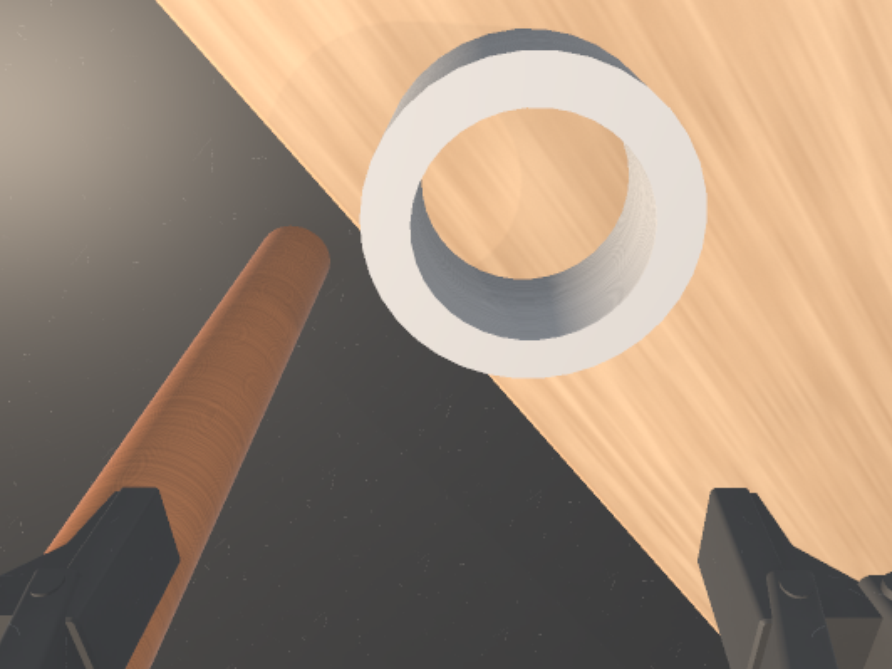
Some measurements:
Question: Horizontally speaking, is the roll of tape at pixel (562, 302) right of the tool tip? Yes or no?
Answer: Yes

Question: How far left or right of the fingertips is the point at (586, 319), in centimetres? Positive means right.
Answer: 4.0

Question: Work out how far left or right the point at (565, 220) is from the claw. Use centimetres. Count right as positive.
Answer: 3.6

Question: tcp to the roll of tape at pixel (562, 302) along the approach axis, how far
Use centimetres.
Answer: 13.5

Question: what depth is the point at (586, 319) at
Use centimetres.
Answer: 24.1

